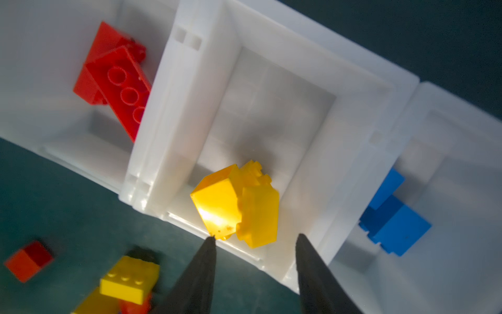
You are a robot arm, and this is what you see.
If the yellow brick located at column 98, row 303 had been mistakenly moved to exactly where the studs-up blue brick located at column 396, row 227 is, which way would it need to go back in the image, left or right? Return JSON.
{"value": "left"}
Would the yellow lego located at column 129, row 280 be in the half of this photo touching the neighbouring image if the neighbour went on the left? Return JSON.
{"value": "yes"}
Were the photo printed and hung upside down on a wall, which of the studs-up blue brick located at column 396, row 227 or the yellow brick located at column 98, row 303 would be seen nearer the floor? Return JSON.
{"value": "the studs-up blue brick"}
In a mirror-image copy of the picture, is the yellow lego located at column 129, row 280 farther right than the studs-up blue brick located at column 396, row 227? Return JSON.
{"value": "yes"}
